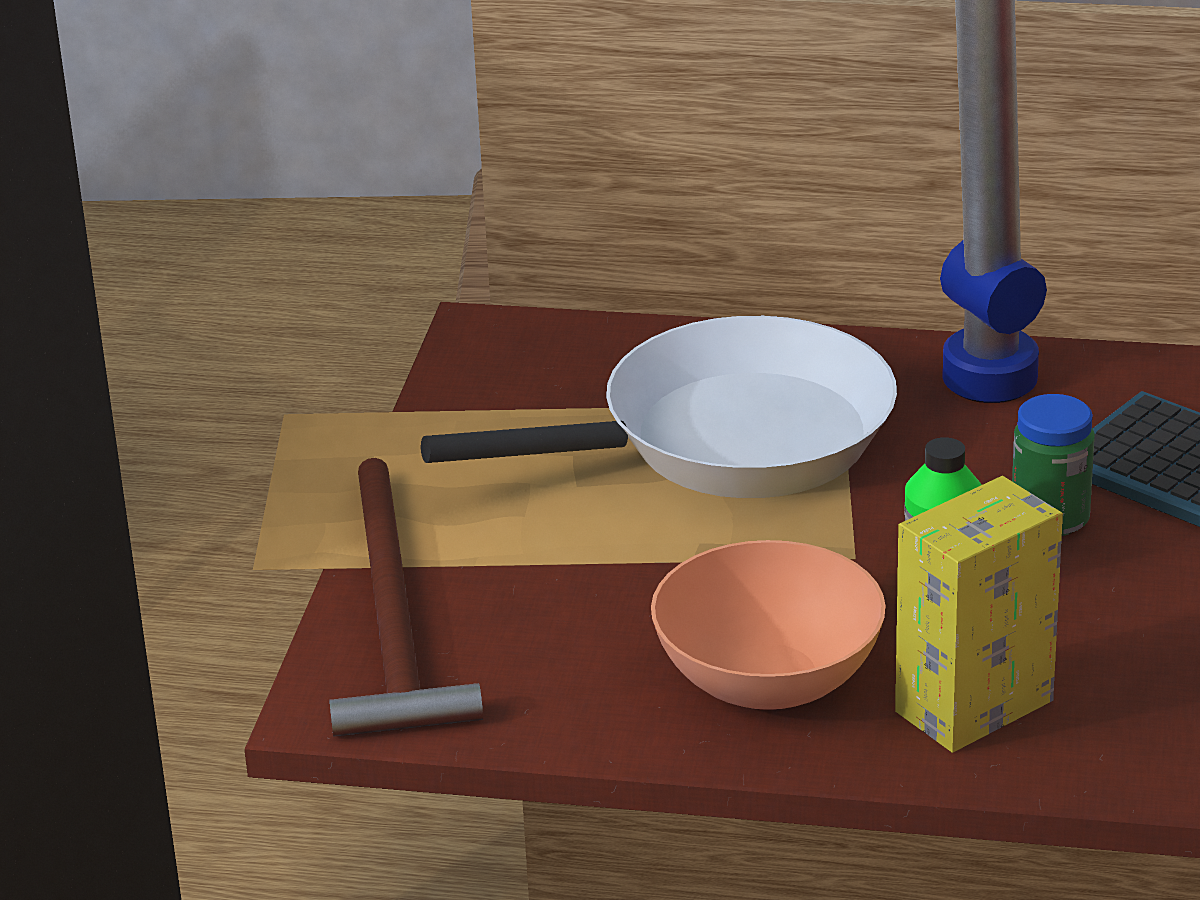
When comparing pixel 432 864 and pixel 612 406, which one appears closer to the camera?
pixel 612 406

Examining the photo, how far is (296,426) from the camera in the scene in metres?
2.660

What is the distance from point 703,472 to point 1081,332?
24.59 inches

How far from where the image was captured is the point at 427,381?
2.714 m

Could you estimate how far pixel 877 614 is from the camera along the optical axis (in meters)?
2.308

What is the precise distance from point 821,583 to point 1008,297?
36.5 cm

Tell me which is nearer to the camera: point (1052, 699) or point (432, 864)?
point (1052, 699)

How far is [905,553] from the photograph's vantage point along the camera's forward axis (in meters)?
2.213

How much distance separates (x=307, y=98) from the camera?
4.931 metres

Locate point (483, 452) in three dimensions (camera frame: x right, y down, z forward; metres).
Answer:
(-0.093, 0.002, 2.510)

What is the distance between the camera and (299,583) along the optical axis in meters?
4.118

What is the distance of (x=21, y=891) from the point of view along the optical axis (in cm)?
281.3

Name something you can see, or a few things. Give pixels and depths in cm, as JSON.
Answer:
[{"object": "pan", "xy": [724, 408], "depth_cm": 265.1}, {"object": "box", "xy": [977, 612], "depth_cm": 220.1}]

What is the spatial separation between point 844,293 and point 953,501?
0.816 m

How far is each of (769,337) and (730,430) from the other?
0.115 metres

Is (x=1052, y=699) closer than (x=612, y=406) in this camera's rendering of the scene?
Yes

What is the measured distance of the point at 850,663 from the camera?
88.85 inches

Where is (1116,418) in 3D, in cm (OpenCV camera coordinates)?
(42.6, -2.6, 259.1)
